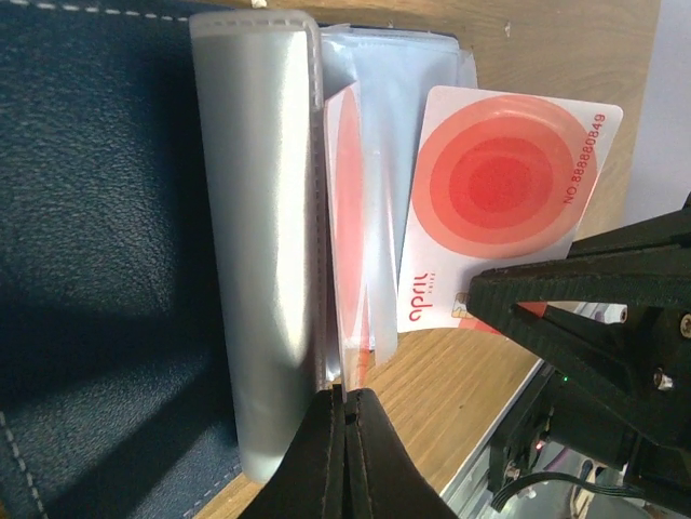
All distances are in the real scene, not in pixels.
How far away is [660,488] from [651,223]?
23.8cm

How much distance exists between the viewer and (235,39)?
64mm

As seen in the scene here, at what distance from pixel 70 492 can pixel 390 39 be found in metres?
0.127

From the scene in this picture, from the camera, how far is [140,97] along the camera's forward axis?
0.260ft

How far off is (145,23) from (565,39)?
243 millimetres

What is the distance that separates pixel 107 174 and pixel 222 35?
34mm

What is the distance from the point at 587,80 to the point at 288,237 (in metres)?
0.298

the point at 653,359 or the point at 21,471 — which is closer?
the point at 21,471

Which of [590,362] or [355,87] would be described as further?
[590,362]

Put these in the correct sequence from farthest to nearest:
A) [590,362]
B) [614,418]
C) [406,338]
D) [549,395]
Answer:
[549,395] → [614,418] → [406,338] → [590,362]

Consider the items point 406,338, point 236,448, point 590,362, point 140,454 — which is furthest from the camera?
point 406,338

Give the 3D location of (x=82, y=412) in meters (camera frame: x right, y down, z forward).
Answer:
(-0.053, 0.030, 0.084)

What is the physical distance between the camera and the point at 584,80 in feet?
0.922

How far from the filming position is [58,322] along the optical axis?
0.254 ft

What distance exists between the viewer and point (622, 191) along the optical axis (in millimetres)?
463

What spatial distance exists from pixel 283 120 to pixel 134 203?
3.6 cm

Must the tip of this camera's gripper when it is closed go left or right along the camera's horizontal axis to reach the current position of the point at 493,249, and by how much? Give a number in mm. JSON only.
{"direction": "right", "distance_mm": 50}

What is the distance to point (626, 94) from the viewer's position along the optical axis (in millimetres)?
381

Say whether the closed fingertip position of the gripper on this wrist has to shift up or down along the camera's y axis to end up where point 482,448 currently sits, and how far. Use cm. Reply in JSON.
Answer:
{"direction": "down", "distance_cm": 9.1}

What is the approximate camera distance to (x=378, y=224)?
4.81 inches

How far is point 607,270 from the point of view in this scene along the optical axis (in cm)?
12.6

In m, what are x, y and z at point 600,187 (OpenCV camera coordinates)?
(0.235, -0.070, 0.384)

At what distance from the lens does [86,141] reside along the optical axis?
7.4 centimetres

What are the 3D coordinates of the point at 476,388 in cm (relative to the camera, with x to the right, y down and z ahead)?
(7.9, 7.4, 25.2)

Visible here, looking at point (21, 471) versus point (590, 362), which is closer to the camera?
point (21, 471)

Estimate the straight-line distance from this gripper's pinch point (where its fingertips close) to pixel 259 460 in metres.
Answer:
0.022

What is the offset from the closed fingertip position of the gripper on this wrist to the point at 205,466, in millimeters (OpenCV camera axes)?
(-37, 19, 15)
